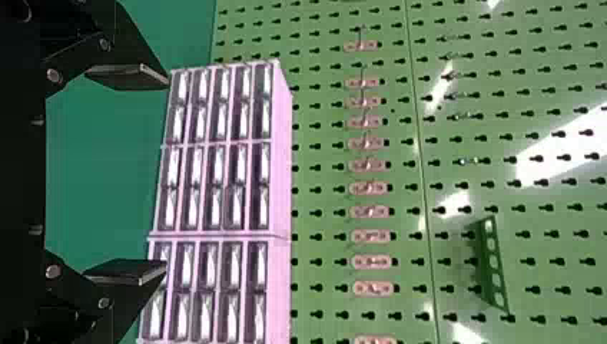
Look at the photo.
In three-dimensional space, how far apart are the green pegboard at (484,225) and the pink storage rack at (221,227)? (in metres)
Taking depth into account, the green pegboard at (484,225) and the pink storage rack at (221,227) are 0.476 metres apart.
